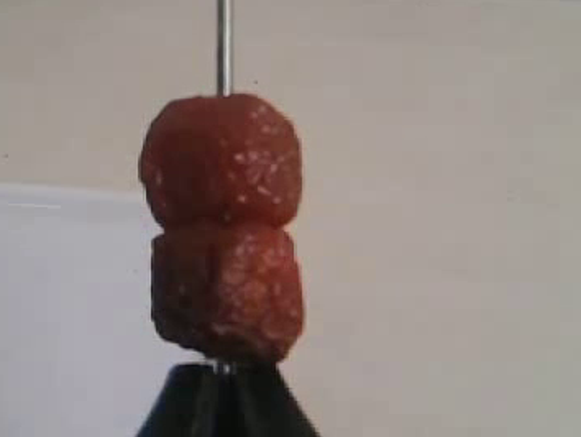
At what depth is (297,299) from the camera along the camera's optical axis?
0.113 metres

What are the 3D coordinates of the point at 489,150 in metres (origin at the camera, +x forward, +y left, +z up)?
(0.383, -0.091, 0.031)

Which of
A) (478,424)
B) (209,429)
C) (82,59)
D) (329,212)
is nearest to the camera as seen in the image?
(209,429)

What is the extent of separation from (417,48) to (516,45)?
0.162ft

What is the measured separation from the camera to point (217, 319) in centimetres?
10.4

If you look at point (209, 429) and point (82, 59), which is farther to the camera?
point (82, 59)

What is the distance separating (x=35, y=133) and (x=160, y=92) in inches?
2.86

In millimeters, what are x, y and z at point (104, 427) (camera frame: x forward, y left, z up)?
(304, 70, -79)

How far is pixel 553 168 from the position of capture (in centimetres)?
37.0

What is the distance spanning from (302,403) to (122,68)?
0.251 meters

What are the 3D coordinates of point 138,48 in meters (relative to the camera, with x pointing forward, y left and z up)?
(0.481, 0.092, 0.103)

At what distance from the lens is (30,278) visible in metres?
0.360

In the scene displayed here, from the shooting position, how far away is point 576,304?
0.320 meters

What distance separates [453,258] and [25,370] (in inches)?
7.16

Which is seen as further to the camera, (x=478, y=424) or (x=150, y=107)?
(x=150, y=107)

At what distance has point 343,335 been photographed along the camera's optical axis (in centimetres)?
32.2

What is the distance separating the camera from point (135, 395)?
312 millimetres

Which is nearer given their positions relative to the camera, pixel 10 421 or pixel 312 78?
pixel 10 421

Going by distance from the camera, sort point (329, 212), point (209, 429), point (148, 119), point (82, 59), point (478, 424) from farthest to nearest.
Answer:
point (82, 59) → point (148, 119) → point (329, 212) → point (478, 424) → point (209, 429)

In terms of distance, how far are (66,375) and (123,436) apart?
0.040m

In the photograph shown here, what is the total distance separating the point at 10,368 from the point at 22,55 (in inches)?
9.49

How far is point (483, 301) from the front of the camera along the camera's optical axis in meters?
0.326

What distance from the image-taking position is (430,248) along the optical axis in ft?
1.138
